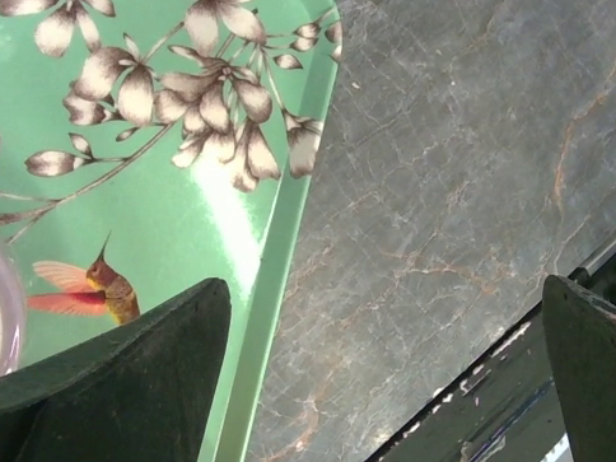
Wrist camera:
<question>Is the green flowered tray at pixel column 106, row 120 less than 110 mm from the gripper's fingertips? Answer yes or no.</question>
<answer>No</answer>
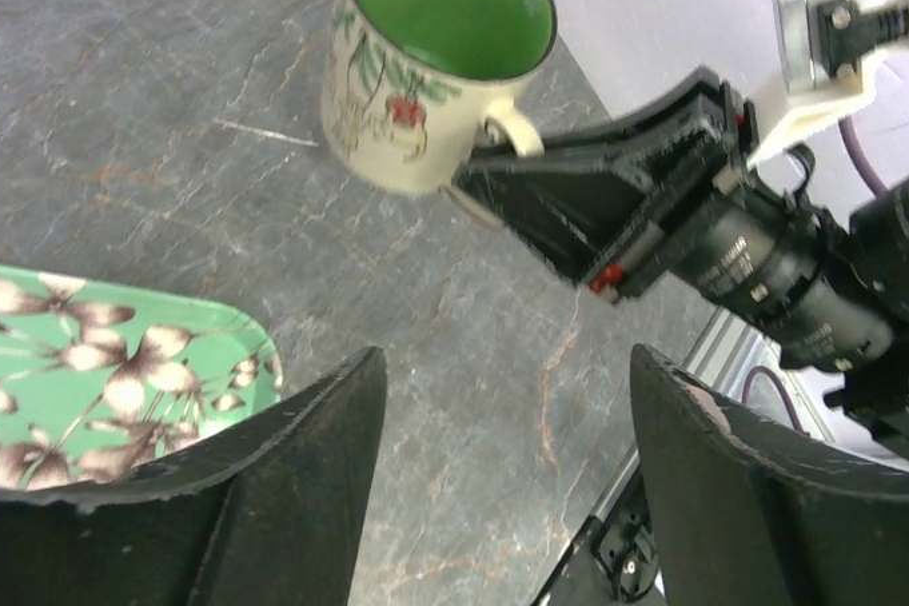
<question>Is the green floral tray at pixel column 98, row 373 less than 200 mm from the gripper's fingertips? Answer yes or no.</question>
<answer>No</answer>
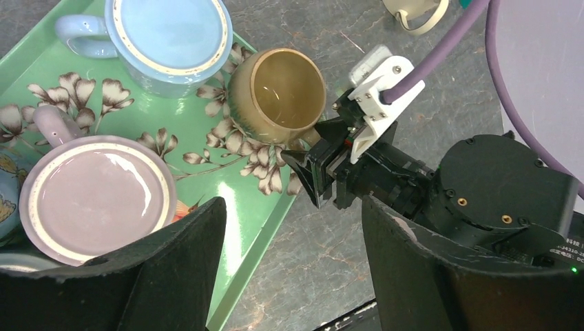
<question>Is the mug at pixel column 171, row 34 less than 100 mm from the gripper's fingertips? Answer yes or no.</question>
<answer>No</answer>
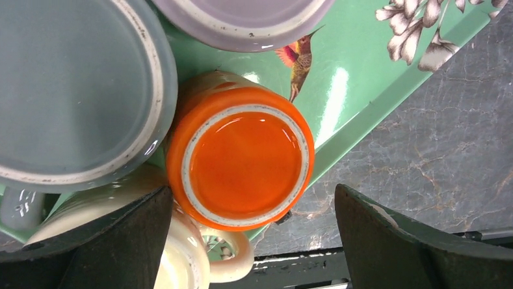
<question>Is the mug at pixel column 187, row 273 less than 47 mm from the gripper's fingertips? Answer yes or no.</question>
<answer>No</answer>
